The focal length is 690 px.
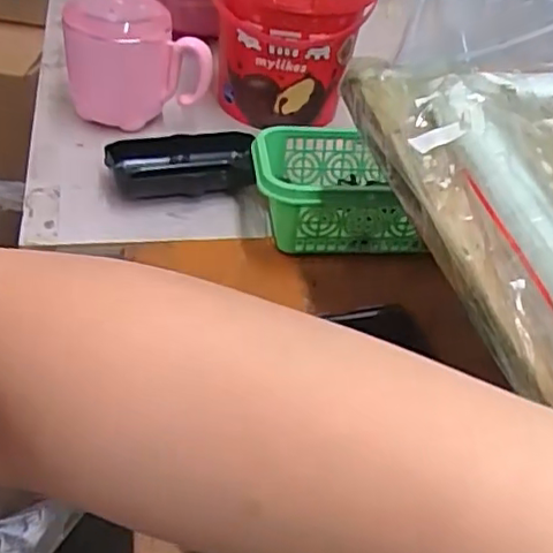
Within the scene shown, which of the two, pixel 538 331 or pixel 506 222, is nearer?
pixel 538 331

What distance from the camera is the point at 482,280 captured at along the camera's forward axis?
10.00 inches

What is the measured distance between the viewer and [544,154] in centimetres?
30.6

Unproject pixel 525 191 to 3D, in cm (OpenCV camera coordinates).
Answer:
(10.2, -3.5, 27.7)

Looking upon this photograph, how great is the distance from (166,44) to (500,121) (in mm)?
285

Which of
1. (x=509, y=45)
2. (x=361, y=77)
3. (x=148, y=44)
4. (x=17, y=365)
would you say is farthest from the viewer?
(x=148, y=44)

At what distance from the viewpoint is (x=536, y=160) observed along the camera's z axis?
0.981 feet

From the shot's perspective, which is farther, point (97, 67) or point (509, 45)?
point (97, 67)

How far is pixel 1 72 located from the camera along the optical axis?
141.1 cm

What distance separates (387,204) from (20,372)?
0.997 ft

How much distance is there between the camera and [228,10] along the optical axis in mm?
521

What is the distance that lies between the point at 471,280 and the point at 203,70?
0.34 metres

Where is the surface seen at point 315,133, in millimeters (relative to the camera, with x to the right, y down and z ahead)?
(28, -103, 490)

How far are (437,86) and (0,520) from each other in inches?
20.77

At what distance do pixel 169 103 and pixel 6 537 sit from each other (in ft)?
1.30

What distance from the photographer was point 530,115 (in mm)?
337

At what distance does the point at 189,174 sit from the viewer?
1.689 ft

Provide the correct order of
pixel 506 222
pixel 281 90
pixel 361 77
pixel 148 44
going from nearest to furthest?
pixel 506 222, pixel 361 77, pixel 148 44, pixel 281 90

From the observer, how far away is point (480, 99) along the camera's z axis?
33.2cm

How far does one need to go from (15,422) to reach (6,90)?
1.44 meters

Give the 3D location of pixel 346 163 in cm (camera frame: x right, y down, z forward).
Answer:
(5.1, -8.3, 50.1)

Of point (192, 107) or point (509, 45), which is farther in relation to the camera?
point (192, 107)

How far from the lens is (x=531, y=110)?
1.121 ft
